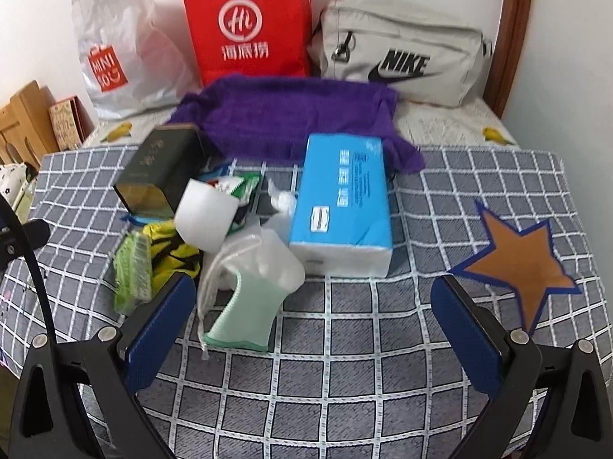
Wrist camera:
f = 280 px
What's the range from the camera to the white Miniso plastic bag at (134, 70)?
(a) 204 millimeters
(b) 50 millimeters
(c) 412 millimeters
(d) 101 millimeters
(c)
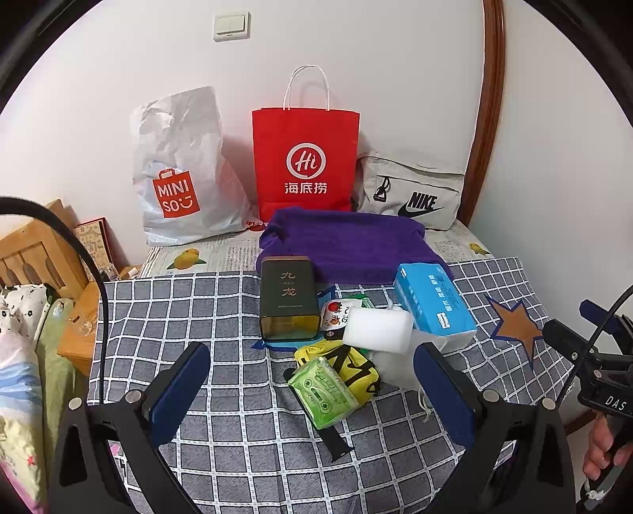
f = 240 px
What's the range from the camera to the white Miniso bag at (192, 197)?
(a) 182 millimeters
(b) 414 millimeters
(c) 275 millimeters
(b)
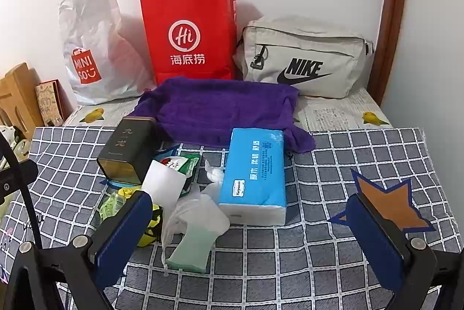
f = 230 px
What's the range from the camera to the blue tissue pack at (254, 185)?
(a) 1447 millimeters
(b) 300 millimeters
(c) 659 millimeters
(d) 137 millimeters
(b)
